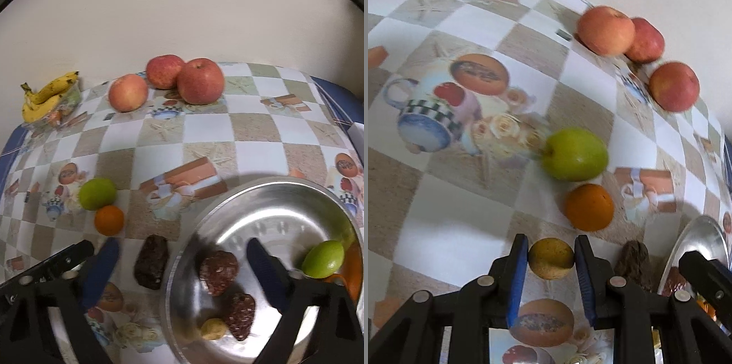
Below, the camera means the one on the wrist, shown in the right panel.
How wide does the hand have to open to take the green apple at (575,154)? ~4.7 cm
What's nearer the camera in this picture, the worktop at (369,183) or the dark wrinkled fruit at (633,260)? the worktop
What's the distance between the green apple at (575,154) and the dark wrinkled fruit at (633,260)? ~9.8 cm
